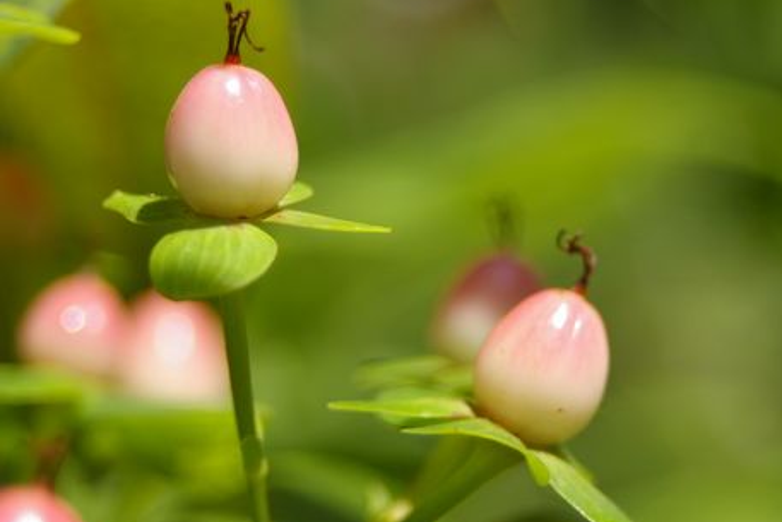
**Question:** Estimate the distance between the camera and the green leaf @ (x=408, y=408). (in centimeters)
**Answer:** 19.7

**Question:** Of the spot at (x=64, y=142) and the plant stem @ (x=248, y=432), which lies nearer to the camera?
**Answer:** plant stem @ (x=248, y=432)

**Question:** Please report the distance between the lens and the pink and white fruit @ (x=231, y=137). (in centimeters)
**Answer:** 18.7

**Question:** need distance the green leaf @ (x=408, y=408) to the plant stem @ (x=248, y=432)
(in centimeters)
**Answer:** 1.2

**Question:** What is the true 3D distance from the spot at (x=269, y=206) to the pink and white fruit @ (x=231, y=137)? (in centimeters)
**Answer:** 0.6

**Question:** Please tell me the depth of the spot at (x=521, y=435) as seen from the camera. (in centimeters)
**Answer:** 20.0

**Question:** the depth at the spot at (x=269, y=206)? (in centimeters)
**Answer:** 19.1

